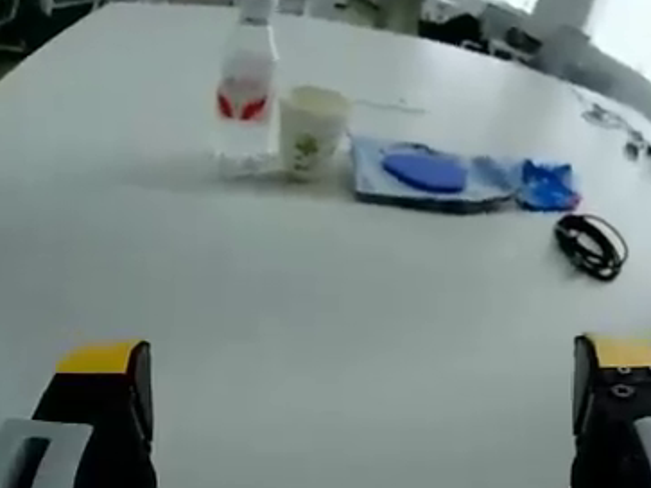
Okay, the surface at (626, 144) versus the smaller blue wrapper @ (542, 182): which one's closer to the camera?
It's the smaller blue wrapper @ (542, 182).

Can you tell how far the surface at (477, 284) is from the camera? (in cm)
Maybe 32.8 centimeters.

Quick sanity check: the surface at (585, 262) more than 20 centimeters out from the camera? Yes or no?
Yes.

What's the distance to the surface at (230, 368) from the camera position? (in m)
Its depth is about 0.231 meters.

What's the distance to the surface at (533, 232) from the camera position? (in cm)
About 40.7 centimeters from the camera.

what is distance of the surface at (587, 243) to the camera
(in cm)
It's about 41.2 centimeters away.

